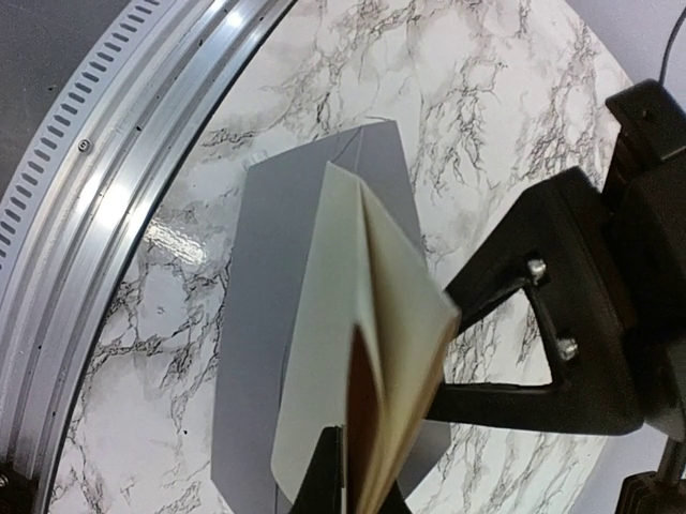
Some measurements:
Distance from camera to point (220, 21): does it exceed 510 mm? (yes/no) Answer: no
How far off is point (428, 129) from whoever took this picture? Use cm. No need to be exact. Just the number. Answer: 32
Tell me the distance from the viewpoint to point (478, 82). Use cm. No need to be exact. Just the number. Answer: 34
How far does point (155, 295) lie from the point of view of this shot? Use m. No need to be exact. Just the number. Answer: 0.25
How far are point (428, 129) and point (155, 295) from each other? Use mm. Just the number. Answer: 274
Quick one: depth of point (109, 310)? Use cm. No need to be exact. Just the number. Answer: 24
